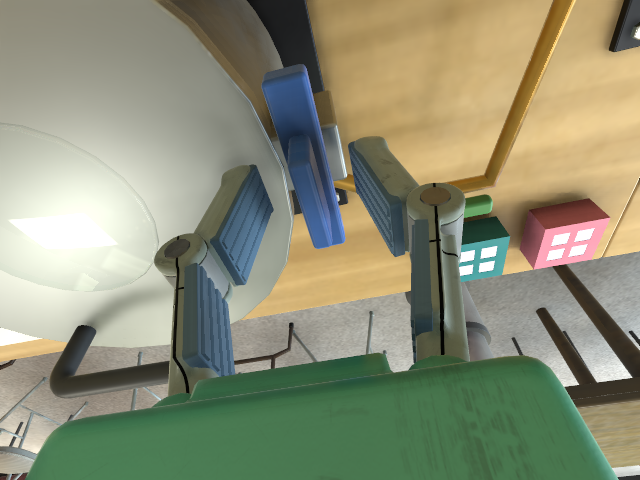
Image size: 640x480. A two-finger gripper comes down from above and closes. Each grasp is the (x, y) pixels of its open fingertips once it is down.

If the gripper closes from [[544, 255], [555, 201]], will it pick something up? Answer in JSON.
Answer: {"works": true}

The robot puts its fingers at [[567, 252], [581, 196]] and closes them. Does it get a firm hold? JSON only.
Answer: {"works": true}

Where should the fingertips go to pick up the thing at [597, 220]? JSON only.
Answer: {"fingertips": [[517, 238], [602, 201]]}

